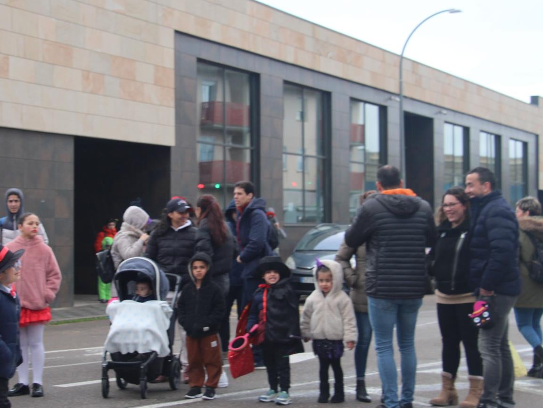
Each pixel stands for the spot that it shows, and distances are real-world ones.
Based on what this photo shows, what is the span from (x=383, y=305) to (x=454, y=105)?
36712mm

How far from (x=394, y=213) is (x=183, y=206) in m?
2.73

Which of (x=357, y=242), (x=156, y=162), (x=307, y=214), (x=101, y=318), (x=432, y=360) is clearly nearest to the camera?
(x=357, y=242)

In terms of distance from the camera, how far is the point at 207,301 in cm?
823

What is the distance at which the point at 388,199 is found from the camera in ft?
23.4

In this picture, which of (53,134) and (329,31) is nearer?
(53,134)

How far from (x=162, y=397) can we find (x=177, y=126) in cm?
1529

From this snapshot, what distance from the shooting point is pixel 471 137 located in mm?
44687

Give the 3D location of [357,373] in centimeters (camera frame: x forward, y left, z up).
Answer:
(807, -79, -155)

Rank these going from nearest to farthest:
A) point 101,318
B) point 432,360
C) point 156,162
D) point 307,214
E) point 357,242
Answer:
point 357,242 < point 432,360 < point 101,318 < point 156,162 < point 307,214

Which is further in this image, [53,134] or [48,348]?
[53,134]

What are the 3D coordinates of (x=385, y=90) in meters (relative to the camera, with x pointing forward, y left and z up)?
(35.59, -4.59, 4.59)

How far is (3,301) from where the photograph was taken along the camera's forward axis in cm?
579

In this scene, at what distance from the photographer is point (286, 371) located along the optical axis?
25.8ft

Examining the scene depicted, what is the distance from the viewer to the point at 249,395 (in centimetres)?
838

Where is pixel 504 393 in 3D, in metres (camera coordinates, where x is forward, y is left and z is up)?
(7.36, -1.92, -1.56)

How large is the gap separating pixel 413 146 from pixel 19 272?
3390cm

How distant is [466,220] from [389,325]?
1.12 metres

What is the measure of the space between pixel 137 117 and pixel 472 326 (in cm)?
1519

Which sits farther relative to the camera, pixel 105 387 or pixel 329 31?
pixel 329 31

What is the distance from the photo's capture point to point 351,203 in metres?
32.6

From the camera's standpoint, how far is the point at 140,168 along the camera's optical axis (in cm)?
2298

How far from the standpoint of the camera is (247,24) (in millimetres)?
26502
